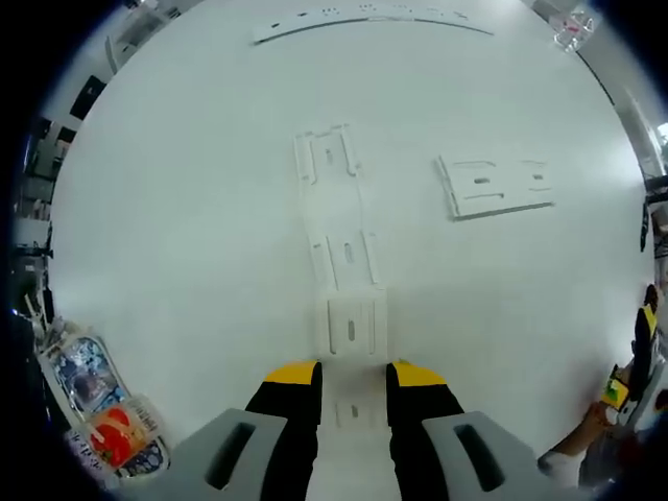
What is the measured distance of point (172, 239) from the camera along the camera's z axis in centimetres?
15.7

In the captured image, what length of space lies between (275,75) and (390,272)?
8.56 inches

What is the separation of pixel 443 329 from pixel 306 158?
0.534 ft

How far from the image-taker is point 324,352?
0.149 meters

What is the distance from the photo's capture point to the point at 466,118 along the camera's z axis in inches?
5.73

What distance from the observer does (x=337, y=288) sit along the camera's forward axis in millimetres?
148

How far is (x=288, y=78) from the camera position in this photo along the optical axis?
0.153m

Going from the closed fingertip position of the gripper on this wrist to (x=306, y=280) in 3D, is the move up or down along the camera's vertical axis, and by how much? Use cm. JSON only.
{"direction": "up", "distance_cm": 3.5}

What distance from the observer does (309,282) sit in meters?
0.150

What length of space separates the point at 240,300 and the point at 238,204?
75 mm

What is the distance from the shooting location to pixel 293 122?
0.500 ft

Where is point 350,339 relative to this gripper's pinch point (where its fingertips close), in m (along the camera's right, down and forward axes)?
(0.003, 0.008, 0.025)

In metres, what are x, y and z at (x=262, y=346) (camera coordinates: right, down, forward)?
(-0.068, 0.068, 0.152)

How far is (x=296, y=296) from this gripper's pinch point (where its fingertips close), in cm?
5.0

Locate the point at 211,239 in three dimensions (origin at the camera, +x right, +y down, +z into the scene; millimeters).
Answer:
(-113, -15, 154)

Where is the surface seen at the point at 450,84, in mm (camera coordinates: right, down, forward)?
(97, -167, 146)

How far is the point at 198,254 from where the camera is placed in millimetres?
155

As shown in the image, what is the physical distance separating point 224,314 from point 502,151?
0.898 ft

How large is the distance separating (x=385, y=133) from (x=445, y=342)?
0.166m

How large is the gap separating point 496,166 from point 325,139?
0.143 m

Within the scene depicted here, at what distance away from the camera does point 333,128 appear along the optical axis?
0.151 m

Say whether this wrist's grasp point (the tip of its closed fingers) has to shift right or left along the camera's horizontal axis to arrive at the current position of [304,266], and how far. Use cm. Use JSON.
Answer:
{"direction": "left", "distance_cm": 2.9}
